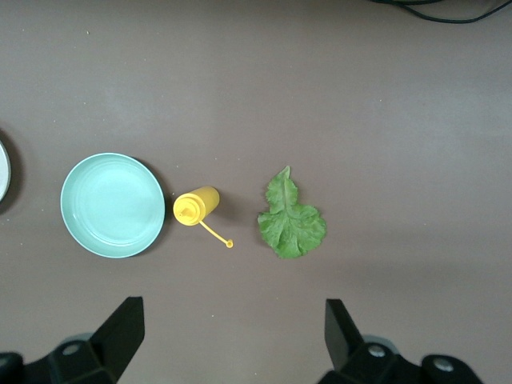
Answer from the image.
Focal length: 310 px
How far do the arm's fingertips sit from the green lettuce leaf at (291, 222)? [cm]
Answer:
41.9
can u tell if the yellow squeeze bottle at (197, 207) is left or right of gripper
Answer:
left
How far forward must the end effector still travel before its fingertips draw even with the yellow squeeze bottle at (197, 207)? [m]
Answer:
0.278
